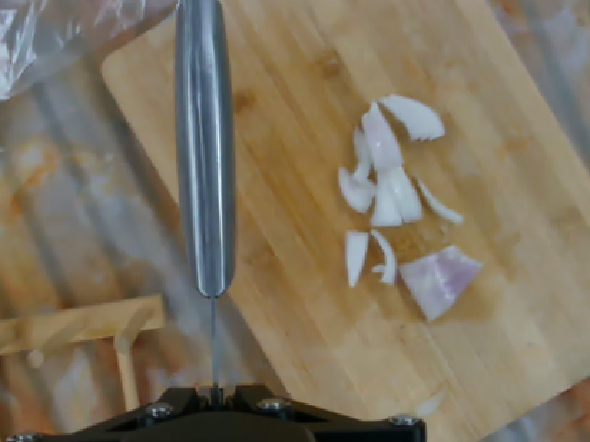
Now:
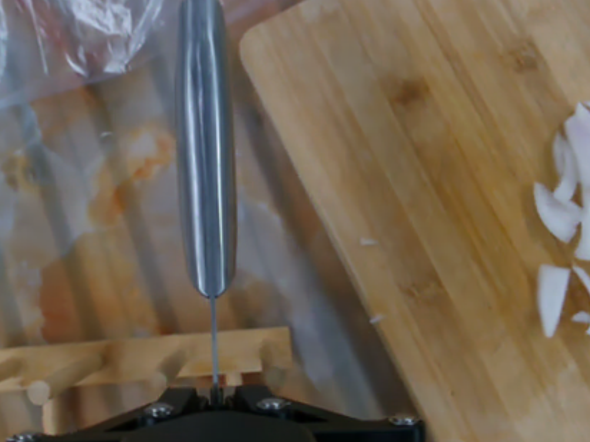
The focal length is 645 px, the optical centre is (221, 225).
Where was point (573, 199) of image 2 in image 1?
[369, 178]
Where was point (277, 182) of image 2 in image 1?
[144, 179]
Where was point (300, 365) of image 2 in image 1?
[173, 321]
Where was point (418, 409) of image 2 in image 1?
[261, 348]
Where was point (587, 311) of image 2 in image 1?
[383, 263]
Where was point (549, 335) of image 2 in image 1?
[352, 285]
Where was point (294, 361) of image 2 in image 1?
[167, 319]
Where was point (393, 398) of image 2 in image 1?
[246, 342]
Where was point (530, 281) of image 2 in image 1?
[339, 244]
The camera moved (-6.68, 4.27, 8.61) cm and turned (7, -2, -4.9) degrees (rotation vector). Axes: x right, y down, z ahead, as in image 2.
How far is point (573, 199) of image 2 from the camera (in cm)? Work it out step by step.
Match in image 1: (369, 178)
Lens distortion: small
Without the rotation = (369, 178) rotated by (-7, 2, 4.9) degrees = (393, 271)
Parallax in x = 393 - 573 = -180 px
Pixels from centre = 393 - 221 = 172 px
Depth = (focal length * move right - pixels from centre * move ahead) / parallax = (645 * (-6.68) - 172 * 8.61) / (-180) = (-4308.6 - 1480.92) / (-180) = -5789.52 / (-180) = 32.2 cm
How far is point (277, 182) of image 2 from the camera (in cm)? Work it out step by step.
Match in image 1: (144, 179)
Lens distortion: small
Without the rotation = (144, 179) rotated by (-7, 2, 4.9) degrees = (168, 252)
Parallax in x = 168 - 277 = -109 px
Pixels from centre = 168 - 221 = -53 px
Depth = (focal length * move right - pixels from centre * move ahead) / parallax = (645 * (-6.68) - (-53) * 8.61) / (-109) = (-4308.6 - (-456.33)) / (-109) = -3852.27 / (-109) = 35.3 cm
